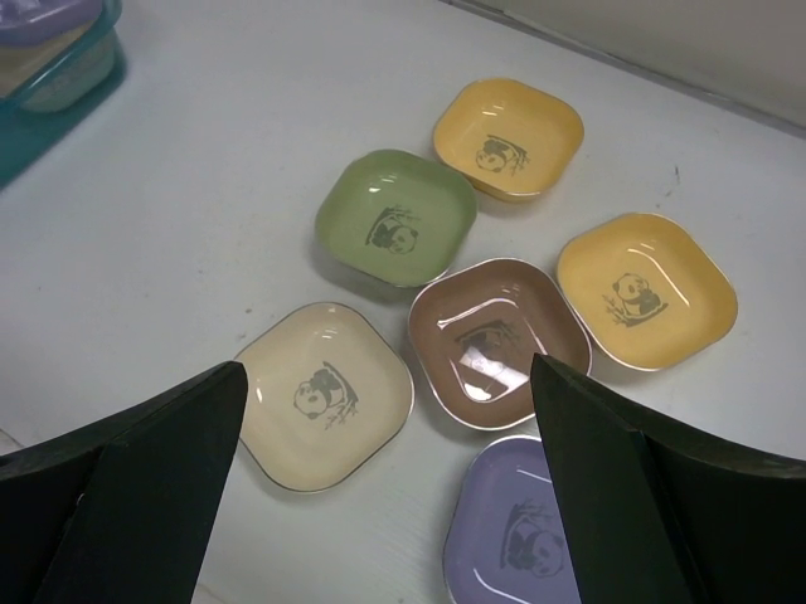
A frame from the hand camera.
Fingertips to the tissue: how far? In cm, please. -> I can't see the tissue here.
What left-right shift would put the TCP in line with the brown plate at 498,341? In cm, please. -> Right: 9.1 cm
